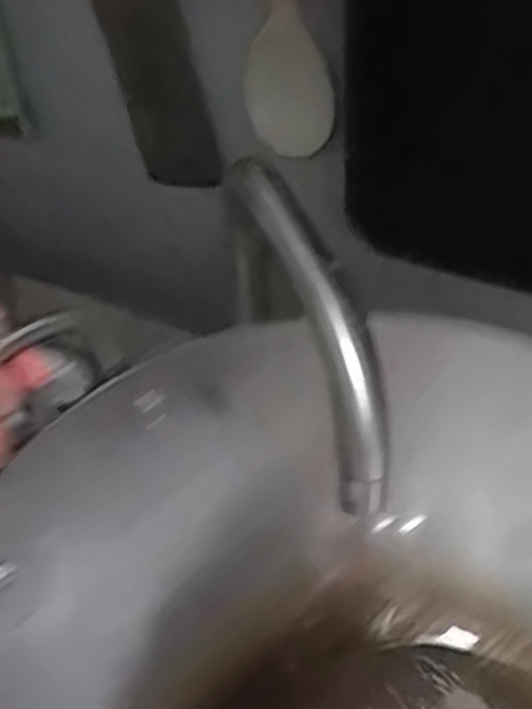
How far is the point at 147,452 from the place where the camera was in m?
0.38

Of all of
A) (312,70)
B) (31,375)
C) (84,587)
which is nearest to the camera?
(31,375)

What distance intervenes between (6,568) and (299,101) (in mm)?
535

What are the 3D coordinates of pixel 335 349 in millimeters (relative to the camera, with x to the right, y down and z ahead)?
(29, -1, 357)

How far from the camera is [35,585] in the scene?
33.5 centimetres

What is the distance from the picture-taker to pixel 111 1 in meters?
0.81

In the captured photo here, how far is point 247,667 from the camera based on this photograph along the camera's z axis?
1.361 feet

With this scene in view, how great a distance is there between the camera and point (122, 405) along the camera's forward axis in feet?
1.19

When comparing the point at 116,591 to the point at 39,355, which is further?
the point at 116,591

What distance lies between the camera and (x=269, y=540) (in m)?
0.42

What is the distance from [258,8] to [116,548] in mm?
488

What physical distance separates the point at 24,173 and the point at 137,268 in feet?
0.42

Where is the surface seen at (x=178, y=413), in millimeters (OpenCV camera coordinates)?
(-37, 27, 383)

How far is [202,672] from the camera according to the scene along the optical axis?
40.1cm

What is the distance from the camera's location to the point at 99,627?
0.36m

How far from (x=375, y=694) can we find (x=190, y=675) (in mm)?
109

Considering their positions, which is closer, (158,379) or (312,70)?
(158,379)

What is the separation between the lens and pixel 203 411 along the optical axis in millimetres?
391

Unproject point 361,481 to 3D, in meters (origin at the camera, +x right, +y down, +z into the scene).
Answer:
(0.041, 0.054, 0.363)

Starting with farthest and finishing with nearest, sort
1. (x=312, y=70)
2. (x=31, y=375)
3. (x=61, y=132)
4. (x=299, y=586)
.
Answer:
1. (x=61, y=132)
2. (x=312, y=70)
3. (x=299, y=586)
4. (x=31, y=375)

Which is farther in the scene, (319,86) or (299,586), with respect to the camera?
(319,86)

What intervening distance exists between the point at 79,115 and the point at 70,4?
3.41 inches

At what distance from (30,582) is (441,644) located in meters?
0.24
